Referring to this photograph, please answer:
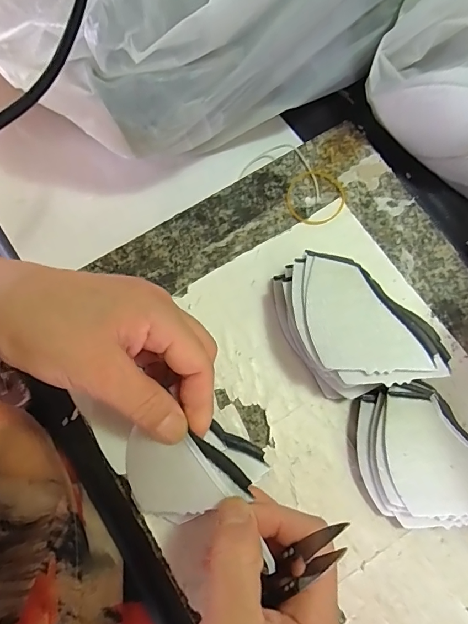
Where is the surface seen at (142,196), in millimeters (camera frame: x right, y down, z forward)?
(-78, -98, 352)

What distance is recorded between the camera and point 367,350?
251 millimetres

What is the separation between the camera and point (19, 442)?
1.074 feet

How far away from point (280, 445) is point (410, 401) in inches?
3.54

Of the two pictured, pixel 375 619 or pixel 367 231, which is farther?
pixel 367 231

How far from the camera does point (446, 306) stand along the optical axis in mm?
308

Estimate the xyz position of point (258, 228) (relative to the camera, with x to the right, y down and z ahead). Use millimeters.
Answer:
(18, -64, 317)

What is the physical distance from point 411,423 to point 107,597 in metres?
0.285

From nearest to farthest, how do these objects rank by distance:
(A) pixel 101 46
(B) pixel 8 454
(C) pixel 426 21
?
(A) pixel 101 46 → (C) pixel 426 21 → (B) pixel 8 454

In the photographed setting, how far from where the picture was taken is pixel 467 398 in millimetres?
293

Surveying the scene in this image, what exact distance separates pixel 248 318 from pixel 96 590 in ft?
0.835

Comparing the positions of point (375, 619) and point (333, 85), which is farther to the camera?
point (333, 85)

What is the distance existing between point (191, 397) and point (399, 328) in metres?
0.136

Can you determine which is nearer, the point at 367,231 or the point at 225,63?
the point at 225,63

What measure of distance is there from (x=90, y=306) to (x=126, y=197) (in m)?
0.186

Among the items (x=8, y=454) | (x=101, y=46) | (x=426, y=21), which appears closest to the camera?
(x=101, y=46)

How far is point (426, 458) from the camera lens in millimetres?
255

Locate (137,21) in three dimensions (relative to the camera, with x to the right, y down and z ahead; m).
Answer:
(-0.057, -0.171, 0.242)

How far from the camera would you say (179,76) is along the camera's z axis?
0.270 meters

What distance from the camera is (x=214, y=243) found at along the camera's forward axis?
31.4 cm

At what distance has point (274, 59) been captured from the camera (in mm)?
290

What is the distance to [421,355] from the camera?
0.253 metres

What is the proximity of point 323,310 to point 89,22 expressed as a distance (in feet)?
0.709
